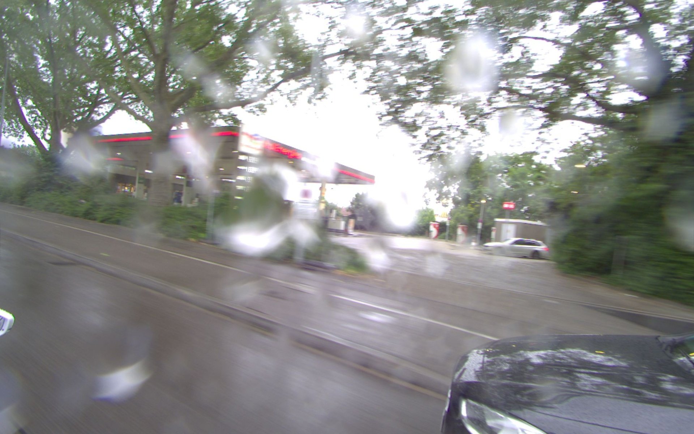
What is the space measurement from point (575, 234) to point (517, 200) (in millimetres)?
22025

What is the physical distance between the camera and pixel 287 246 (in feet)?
34.7

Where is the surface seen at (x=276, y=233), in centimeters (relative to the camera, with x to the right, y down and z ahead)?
(-289, 25, 1423)

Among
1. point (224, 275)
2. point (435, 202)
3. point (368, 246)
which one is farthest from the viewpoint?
point (435, 202)

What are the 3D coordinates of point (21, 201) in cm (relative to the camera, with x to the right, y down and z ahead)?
(-1905, -142, 2074)

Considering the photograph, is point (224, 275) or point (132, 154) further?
point (132, 154)

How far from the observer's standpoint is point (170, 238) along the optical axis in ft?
42.3

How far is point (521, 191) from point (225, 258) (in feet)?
113

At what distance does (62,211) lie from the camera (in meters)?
17.6

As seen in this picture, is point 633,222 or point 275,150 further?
point 275,150

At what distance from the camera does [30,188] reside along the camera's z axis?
2087 cm

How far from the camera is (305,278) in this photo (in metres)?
8.13

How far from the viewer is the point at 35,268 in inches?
268

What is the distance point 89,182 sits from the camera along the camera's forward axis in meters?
20.0

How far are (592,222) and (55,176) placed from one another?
28.9m

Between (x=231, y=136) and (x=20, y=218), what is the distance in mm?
9962

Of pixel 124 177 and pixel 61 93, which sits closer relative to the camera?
pixel 61 93

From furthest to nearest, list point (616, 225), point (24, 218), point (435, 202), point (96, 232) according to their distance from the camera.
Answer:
point (435, 202) > point (616, 225) > point (24, 218) > point (96, 232)

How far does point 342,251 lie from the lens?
34.8 feet

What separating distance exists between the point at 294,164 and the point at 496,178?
25.8m

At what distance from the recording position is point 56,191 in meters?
20.8

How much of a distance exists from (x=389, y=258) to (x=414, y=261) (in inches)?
44.3

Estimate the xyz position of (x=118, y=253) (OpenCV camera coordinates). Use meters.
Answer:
(-5.65, 0.63, 8.74)
